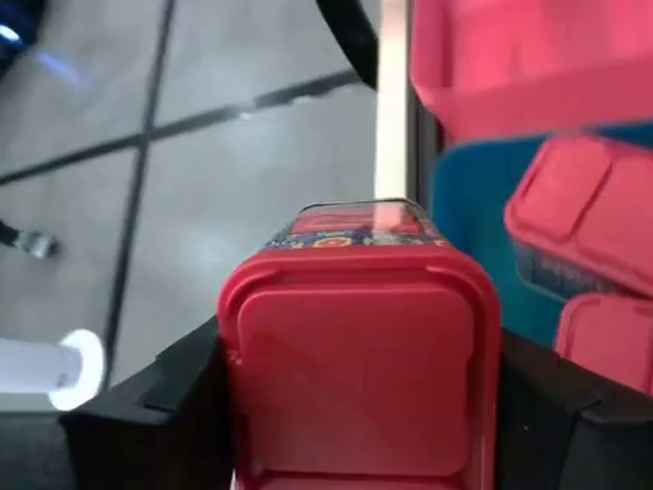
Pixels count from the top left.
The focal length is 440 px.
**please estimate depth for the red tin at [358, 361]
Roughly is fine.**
7 centimetres.

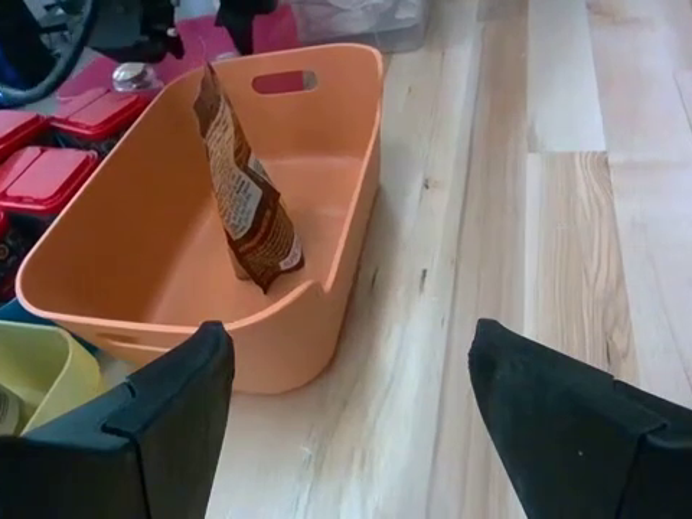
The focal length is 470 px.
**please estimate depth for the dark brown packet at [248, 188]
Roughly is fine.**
24 centimetres.

